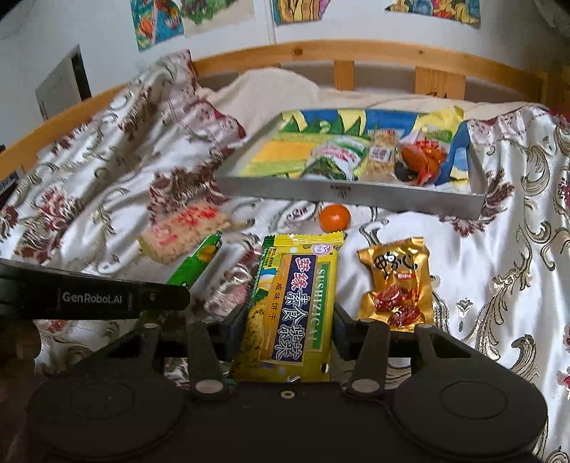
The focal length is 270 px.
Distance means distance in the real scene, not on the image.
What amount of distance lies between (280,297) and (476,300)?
0.17m

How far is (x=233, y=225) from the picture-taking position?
317mm

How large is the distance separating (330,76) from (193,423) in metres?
0.67

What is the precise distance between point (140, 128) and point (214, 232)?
0.37 metres

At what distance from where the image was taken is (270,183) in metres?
0.34

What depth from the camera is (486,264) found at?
0.634ft

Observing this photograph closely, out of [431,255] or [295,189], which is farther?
[295,189]

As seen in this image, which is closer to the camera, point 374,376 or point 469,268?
point 374,376

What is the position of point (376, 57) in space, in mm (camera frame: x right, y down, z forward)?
(196, -417, 457)

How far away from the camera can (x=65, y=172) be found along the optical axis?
354 mm

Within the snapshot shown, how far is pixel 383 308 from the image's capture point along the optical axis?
0.622ft

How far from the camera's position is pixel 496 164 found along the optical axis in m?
0.28

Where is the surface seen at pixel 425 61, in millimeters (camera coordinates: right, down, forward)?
(297, -399, 417)

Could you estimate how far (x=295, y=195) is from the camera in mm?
332

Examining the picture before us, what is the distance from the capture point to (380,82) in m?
0.51

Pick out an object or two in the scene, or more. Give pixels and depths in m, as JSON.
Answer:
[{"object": "gold date pack", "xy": [397, 281], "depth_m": 0.196}, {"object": "yellow cracker pack", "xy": [296, 296], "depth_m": 0.139}, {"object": "green stick pack", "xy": [200, 260], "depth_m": 0.208}, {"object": "wooden bed rail", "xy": [356, 53], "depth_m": 0.469}, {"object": "tray", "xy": [356, 194], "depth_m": 0.293}]

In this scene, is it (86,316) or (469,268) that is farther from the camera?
(469,268)

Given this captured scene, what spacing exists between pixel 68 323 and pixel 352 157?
416mm
